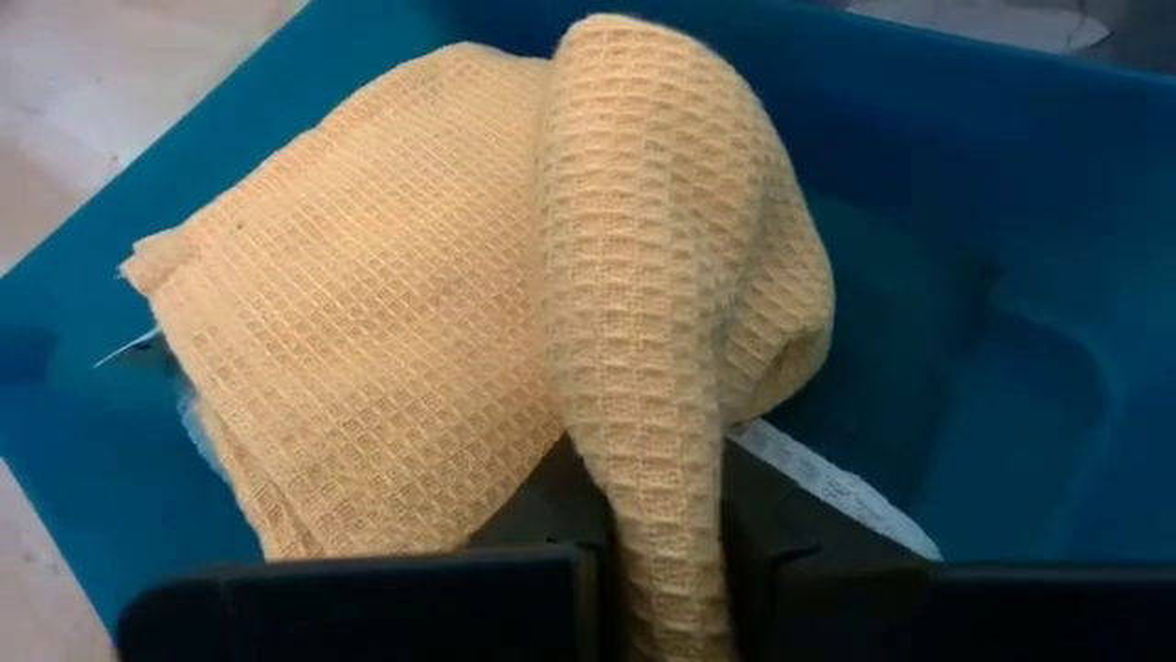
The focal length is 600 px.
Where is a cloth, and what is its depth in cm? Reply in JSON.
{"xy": [454, 265], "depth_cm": 13.2}
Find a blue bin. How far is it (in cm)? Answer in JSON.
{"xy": [985, 153], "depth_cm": 13.1}
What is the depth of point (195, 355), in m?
0.128
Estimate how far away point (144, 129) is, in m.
0.334
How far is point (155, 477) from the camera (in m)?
0.158
